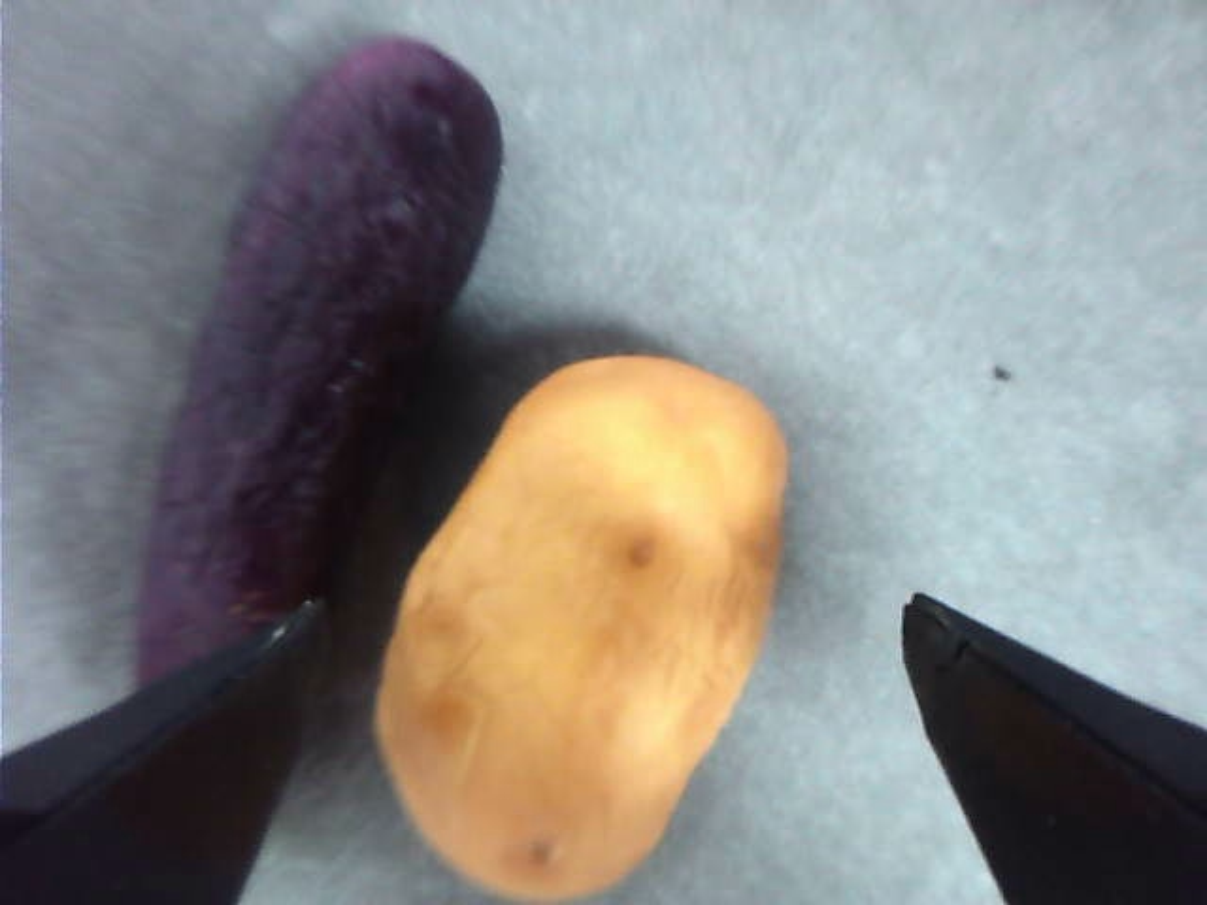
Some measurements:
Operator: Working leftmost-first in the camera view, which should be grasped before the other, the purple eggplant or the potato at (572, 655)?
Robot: the purple eggplant
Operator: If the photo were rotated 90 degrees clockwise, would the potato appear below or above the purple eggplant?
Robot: below
